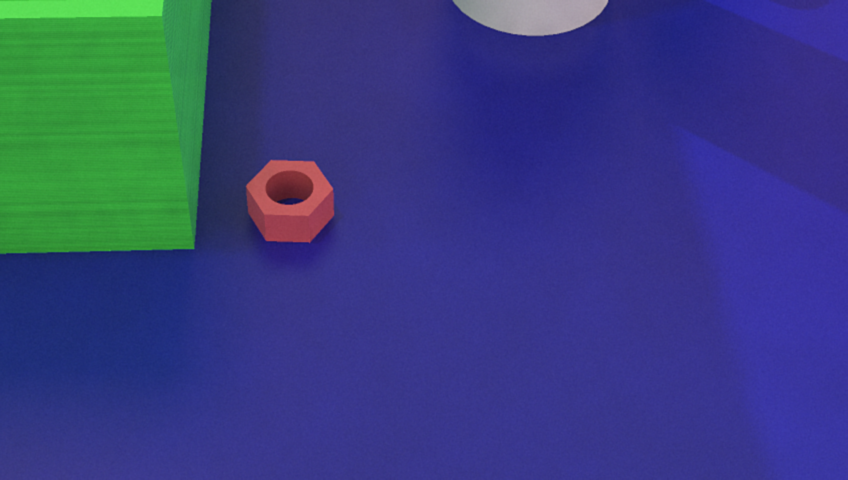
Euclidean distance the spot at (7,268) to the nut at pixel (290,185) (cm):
7.4
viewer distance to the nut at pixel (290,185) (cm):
36.6
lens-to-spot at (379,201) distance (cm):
36.9
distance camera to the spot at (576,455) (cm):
31.8
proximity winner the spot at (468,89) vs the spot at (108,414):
spot at (108,414)
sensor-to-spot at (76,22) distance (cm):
30.1
